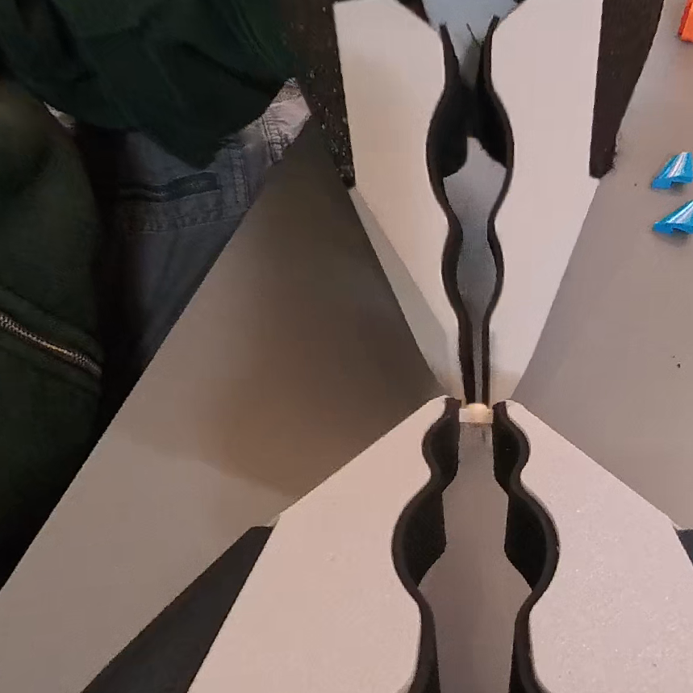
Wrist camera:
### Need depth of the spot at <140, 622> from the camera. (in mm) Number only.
168

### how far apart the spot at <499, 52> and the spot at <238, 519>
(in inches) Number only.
5.3

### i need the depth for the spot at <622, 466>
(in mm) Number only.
176

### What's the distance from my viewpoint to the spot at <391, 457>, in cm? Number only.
11.1

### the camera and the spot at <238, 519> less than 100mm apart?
no

